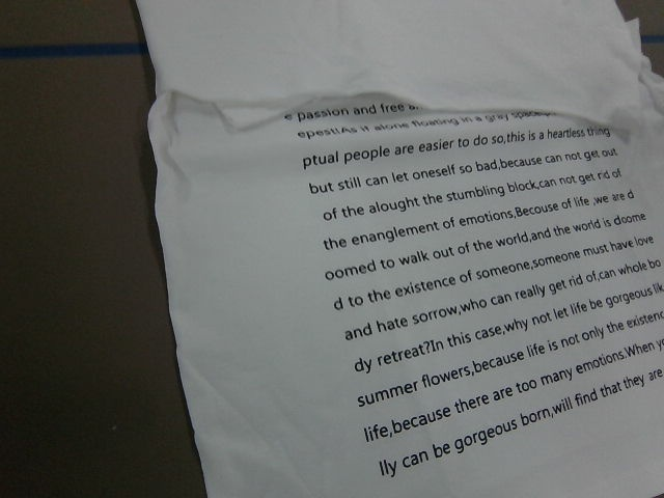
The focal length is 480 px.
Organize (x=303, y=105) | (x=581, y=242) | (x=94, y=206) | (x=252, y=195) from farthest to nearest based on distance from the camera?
(x=581, y=242) > (x=303, y=105) > (x=252, y=195) > (x=94, y=206)

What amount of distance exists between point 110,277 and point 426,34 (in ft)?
1.088

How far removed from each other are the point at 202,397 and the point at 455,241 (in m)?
0.219

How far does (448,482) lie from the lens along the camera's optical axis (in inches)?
12.81

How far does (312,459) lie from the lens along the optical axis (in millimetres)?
305

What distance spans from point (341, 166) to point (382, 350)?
14.0 cm

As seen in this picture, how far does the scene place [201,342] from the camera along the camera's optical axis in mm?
304

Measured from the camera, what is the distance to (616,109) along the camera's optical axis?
18.47 inches

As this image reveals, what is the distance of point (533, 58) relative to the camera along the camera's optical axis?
18.04 inches

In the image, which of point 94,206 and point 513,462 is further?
point 513,462

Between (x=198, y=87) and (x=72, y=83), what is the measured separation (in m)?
0.084

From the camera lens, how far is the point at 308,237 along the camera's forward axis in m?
0.345

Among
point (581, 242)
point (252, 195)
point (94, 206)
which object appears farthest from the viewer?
point (581, 242)

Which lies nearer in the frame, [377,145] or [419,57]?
[377,145]

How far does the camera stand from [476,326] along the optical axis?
1.197ft

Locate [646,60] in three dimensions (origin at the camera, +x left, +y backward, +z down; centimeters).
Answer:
(-32.7, -49.9, -19.9)

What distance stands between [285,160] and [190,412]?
0.185m

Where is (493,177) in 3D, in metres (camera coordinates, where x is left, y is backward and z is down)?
(-0.136, -0.408, -0.063)

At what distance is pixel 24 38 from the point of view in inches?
12.91

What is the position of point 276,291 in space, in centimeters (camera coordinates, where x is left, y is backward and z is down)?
(3.8, -32.8, 2.7)

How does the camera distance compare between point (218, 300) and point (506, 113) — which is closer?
point (218, 300)

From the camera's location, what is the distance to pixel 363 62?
0.401 meters

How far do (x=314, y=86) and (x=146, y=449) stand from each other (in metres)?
0.282
